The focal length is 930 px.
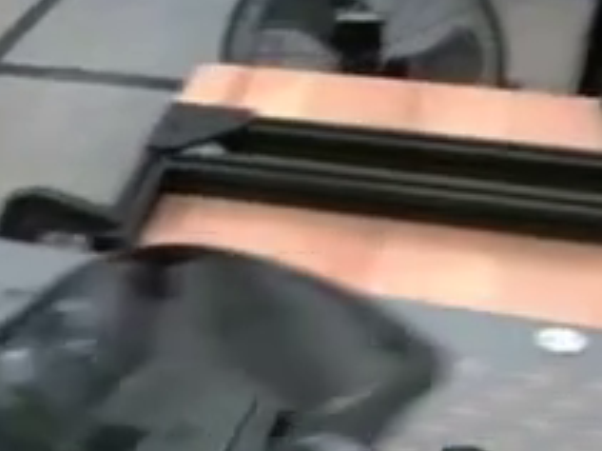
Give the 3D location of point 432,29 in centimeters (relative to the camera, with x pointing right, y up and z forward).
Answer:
(23.7, 36.1, 181.5)

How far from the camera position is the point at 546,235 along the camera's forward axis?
21.61 inches

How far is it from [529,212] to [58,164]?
1745mm

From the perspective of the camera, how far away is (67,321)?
0.21m

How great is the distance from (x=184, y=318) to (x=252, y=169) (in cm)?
36.4

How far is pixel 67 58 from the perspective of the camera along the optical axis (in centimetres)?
258.8

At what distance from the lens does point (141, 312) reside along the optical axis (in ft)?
0.69

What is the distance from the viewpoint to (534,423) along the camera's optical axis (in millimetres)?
223

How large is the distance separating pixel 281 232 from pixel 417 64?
1.32m

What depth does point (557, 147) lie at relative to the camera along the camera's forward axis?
602 millimetres

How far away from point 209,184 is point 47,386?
14.88 inches

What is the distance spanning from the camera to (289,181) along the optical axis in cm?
56.3

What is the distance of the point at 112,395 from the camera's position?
19.4 centimetres

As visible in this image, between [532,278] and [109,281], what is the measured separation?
346 mm

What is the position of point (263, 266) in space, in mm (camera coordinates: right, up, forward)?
(-10, -10, 223)

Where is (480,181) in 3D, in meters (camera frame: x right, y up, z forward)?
(0.106, 0.025, 0.581)

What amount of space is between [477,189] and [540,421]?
1.156 ft

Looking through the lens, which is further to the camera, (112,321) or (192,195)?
(192,195)

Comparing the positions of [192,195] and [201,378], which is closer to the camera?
[201,378]

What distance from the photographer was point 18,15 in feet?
9.27
